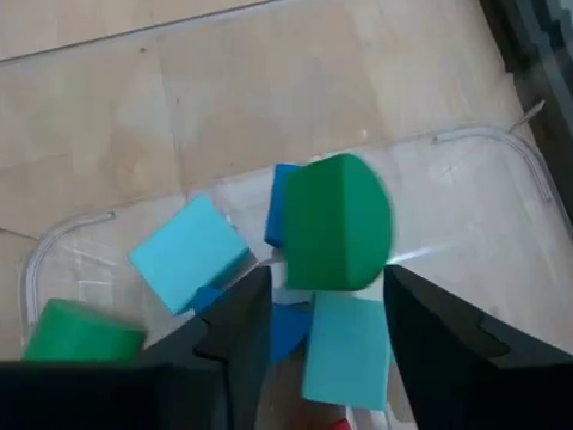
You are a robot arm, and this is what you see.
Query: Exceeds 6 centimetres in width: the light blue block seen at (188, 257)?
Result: Nope.
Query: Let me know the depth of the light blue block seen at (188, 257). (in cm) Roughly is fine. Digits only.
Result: 14
